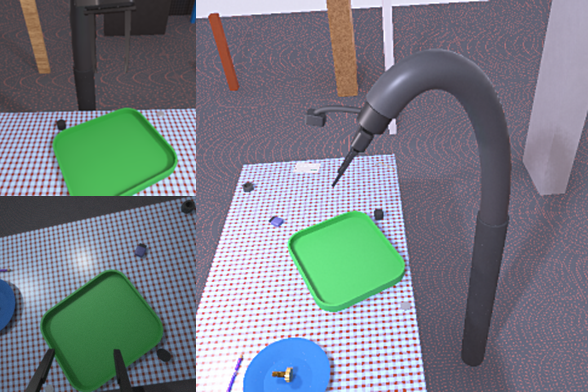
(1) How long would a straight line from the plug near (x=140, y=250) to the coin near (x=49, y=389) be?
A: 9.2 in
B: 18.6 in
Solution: B
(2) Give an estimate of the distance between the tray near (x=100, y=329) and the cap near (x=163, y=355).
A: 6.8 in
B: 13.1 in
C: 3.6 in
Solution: A
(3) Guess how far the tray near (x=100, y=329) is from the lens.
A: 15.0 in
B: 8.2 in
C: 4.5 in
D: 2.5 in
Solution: A
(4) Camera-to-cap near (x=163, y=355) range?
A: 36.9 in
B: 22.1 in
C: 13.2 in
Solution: C
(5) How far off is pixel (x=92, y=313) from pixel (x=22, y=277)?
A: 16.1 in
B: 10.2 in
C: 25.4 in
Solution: B
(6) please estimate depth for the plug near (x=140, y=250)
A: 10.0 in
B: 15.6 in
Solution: B
